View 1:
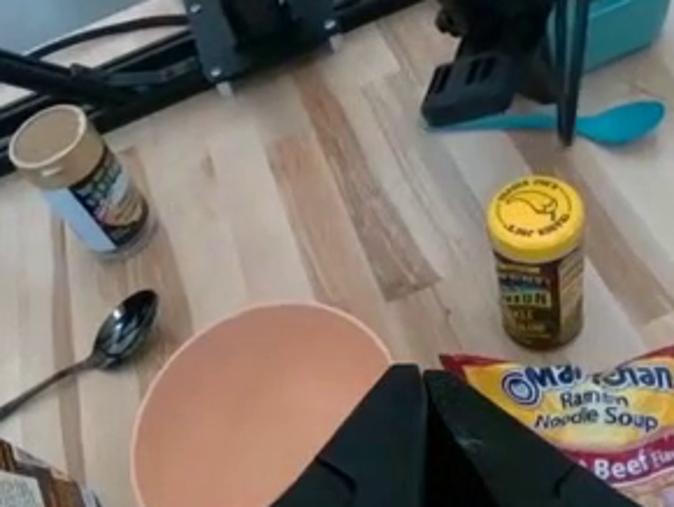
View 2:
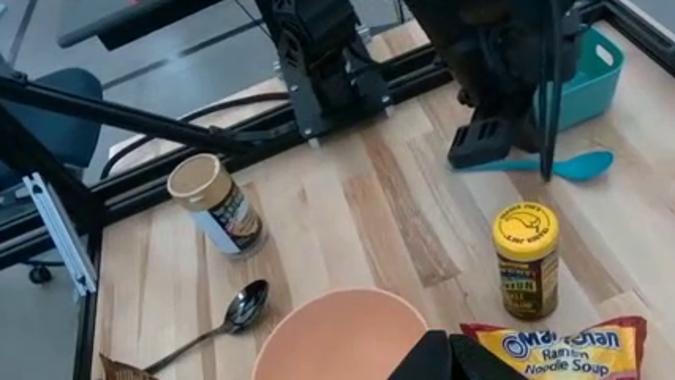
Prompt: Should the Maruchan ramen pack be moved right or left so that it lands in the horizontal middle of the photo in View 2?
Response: Left

